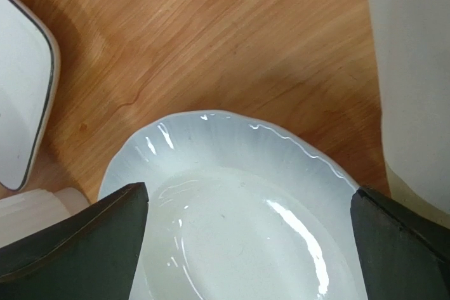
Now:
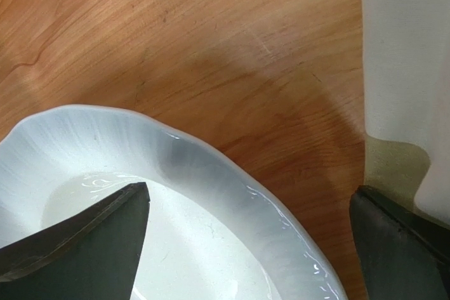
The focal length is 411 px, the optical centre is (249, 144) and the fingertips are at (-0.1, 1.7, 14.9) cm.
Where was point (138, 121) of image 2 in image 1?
[224, 117]
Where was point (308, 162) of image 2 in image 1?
[354, 147]
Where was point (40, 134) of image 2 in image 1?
[146, 142]
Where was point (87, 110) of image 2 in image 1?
[185, 115]
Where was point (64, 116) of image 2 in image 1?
[166, 123]
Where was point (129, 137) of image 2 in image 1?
[216, 133]
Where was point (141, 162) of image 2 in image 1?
[225, 154]
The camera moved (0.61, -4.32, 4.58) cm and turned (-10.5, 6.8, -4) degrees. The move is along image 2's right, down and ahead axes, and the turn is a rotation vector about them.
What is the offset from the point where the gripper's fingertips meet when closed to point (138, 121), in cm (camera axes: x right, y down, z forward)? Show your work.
Match in image 1: (224, 117)
Lens distortion: small
Without the rotation = (224, 117) rotated by (10.5, -6.8, 4) degrees = (178, 35)
Parallax in y = 35 - 121 = -86 px
Pixels from centre = 35 - 144 = -109 px
Depth = (focal length * move down - pixels from centre * move ahead) / parallax = (411 * (-4.32) - (-109) * 4.58) / (-86) = (-1775.52 - (-499.22)) / (-86) = -1276.3 / (-86) = 14.8 cm
Right of the camera = (x - centre x) * depth / focal length = (138 - 249) * 14.8 / 411 = -4.0 cm
Down from the camera = (y - centre y) * depth / focal length = (121 - 144) * 14.8 / 411 = -0.8 cm
Offset = (right, down, depth) - fingertips = (-4.0, -0.8, 14.8) - (-0.1, 1.7, 14.9) = (-3.9, -2.5, -0.1) cm
Between the fingers? no
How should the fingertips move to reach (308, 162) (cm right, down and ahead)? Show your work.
Match in image 1: (354, 147)
Lens distortion: small
Without the rotation = (354, 147) rotated by (10.5, -6.8, 4) degrees = (307, 77)
Parallax in y = 77 - 162 = -85 px
Pixels from centre = 77 - 144 = -67 px
Depth = (focal length * move down - pixels from centre * move ahead) / parallax = (411 * (-4.32) - (-67) * 4.58) / (-85) = (-1775.52 - (-306.86)) / (-85) = -1468.66 / (-85) = 17.3 cm
Right of the camera = (x - centre x) * depth / focal length = (308 - 249) * 17.3 / 411 = 2.5 cm
Down from the camera = (y - centre y) * depth / focal length = (162 - 144) * 17.3 / 411 = 0.8 cm
Offset = (right, down, depth) - fingertips = (2.5, 0.8, 17.3) - (-0.1, 1.7, 14.9) = (2.6, -0.9, 2.4) cm
Between the fingers? no
